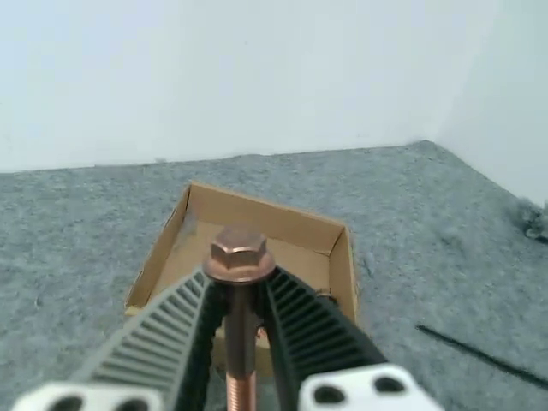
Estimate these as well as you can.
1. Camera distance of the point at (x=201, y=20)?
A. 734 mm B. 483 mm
B. 483 mm
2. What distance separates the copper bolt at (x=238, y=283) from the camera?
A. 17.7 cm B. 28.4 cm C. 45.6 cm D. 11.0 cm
D. 11.0 cm
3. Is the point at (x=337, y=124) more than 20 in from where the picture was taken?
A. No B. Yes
B. Yes
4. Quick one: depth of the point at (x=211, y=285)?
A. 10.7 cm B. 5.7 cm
A. 10.7 cm
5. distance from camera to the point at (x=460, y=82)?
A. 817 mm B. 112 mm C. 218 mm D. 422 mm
A. 817 mm
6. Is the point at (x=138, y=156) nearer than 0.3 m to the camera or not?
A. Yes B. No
B. No
